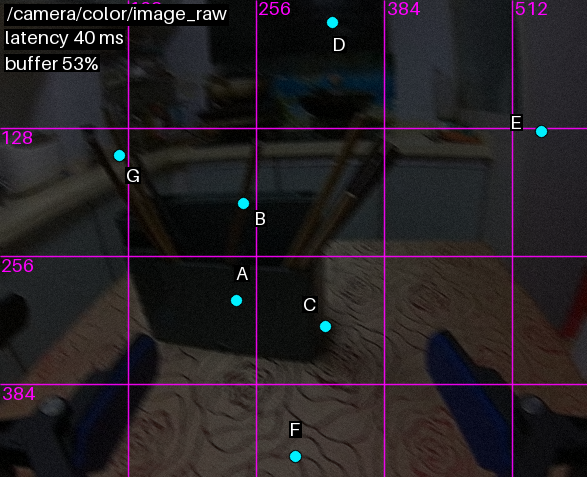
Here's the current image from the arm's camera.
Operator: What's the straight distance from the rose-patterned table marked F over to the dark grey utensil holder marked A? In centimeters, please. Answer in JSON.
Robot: {"value_cm": 15.7}
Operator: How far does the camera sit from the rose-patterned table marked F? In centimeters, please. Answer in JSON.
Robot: {"value_cm": 22.9}
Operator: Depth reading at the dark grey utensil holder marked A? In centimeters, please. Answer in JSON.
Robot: {"value_cm": 31.7}
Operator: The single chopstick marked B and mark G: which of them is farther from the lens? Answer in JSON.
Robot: {"value": "mark G"}
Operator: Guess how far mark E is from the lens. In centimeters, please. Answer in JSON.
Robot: {"value_cm": 66.8}
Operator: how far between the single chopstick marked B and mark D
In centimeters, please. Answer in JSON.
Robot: {"value_cm": 140.7}
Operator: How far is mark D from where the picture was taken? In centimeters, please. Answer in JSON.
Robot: {"value_cm": 126.9}
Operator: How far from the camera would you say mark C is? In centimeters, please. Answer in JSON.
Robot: {"value_cm": 38.8}
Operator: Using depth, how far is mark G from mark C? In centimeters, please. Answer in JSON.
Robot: {"value_cm": 127.6}
